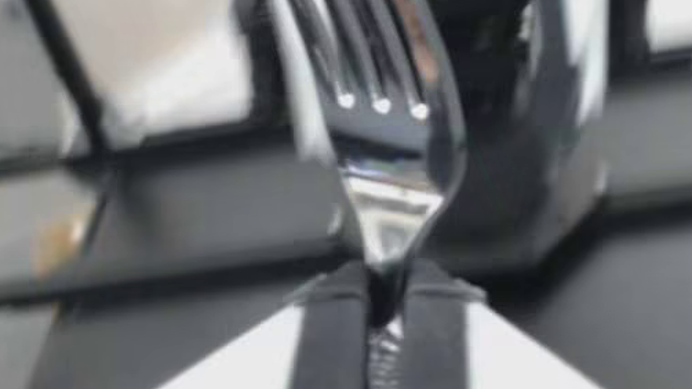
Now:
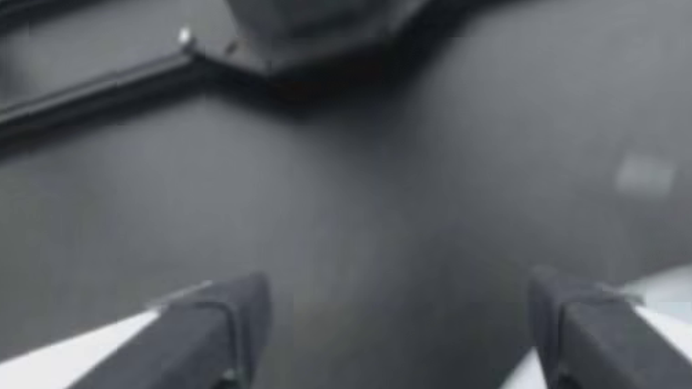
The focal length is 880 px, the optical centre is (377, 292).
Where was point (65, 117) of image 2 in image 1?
[208, 277]
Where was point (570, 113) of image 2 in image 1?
out of view
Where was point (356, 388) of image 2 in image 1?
out of view
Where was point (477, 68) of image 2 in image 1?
[613, 301]
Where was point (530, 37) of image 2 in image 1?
[665, 278]
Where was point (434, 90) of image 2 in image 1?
[570, 317]
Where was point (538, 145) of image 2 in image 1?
out of view
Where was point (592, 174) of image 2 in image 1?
out of view
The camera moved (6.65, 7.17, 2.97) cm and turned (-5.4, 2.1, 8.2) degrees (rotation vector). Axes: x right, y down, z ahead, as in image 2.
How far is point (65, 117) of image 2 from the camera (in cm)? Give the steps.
In image 1: (208, 277)
Lens distortion: small
Without the rotation = (208, 277) rotated by (5.4, -2.1, -8.2) degrees = (167, 220)
Shift in y = 220 - 117 = 103 px
Pixels from centre = 220 - 292 = -72 px
Depth = (focal length · move down - pixels from centre · move ahead) / shift = (880 · 7.17 - (-72) · 2.97) / 103 = (6309.6 - (-213.84)) / 103 = 6523.44 / 103 = 63.3 cm
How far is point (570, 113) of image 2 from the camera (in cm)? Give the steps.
In image 1: out of view, so can't triangulate
Depth by eye ≈ 50.6 cm
